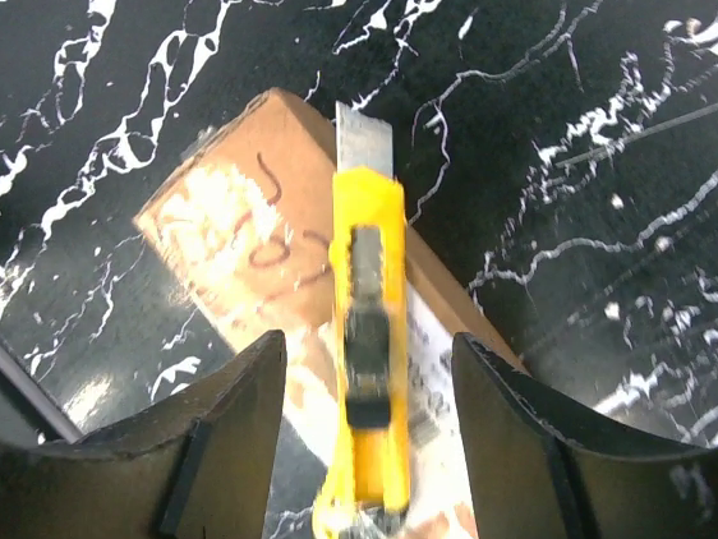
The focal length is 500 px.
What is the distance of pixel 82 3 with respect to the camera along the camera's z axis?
0.255 metres

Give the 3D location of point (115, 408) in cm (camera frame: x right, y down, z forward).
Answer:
(-13.4, 7.6, 27.6)

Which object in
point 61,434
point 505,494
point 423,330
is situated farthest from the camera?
point 61,434

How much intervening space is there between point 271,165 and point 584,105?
0.141 meters

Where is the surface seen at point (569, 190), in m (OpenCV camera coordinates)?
(0.094, -0.035, 0.221)

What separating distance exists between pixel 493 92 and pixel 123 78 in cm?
18.3

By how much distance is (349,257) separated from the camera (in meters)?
0.158

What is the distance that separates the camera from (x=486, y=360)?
0.368 feet

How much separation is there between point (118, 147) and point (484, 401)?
9.24 inches

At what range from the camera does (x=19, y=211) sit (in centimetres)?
27.4

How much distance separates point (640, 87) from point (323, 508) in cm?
21.4

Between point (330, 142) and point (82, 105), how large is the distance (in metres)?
0.164

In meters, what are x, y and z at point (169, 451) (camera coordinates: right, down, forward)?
(-0.025, 0.024, 0.066)

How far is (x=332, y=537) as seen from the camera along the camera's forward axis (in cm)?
17.6

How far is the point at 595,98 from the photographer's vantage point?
0.215 meters

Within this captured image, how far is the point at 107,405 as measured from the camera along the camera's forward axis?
0.277m

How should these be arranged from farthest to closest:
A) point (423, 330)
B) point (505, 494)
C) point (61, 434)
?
point (61, 434) → point (423, 330) → point (505, 494)

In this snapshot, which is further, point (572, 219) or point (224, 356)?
point (224, 356)

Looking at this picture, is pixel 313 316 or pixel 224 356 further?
pixel 224 356

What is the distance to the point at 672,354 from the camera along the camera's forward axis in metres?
0.219

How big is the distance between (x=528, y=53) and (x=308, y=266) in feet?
0.458

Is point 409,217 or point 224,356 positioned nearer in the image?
point 409,217

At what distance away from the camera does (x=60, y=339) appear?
0.912 feet
